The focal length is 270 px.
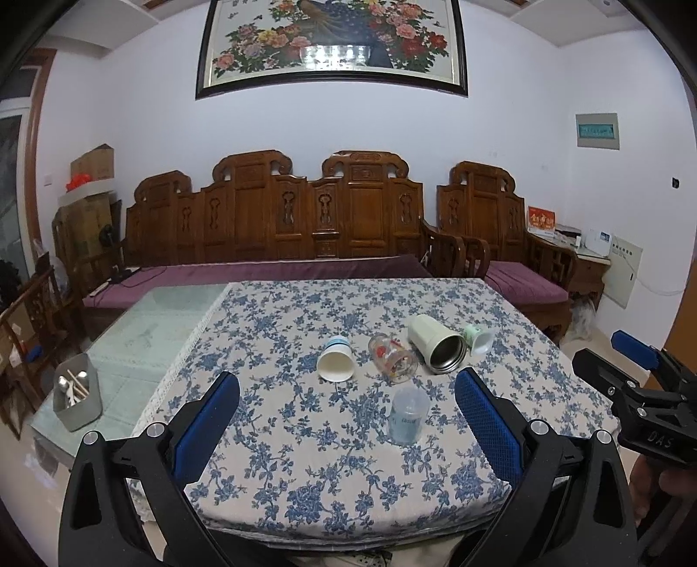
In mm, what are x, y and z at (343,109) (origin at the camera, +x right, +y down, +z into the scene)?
(-25, -1139, 1350)

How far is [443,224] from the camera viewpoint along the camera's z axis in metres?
1.591

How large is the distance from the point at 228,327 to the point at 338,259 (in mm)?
961

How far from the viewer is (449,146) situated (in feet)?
4.771

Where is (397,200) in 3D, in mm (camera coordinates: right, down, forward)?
(303, -582, 1535)

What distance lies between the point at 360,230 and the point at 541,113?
179.6 cm

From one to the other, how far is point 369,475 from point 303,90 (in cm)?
182.8

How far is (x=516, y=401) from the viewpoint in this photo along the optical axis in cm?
42.4

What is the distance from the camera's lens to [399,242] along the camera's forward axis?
1.585m

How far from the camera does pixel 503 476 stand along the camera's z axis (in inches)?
2.41

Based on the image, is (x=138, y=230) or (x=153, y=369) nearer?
(x=153, y=369)

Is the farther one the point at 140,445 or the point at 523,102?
the point at 523,102

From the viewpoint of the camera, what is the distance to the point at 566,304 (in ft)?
3.658

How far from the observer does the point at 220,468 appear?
308 millimetres

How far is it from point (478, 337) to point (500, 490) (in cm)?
35.5

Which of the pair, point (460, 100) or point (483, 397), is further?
point (460, 100)

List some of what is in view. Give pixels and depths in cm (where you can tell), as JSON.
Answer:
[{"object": "grey bin", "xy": [77, 404]}, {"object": "table", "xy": [270, 471], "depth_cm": 31.8}]

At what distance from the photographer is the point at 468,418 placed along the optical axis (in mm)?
95
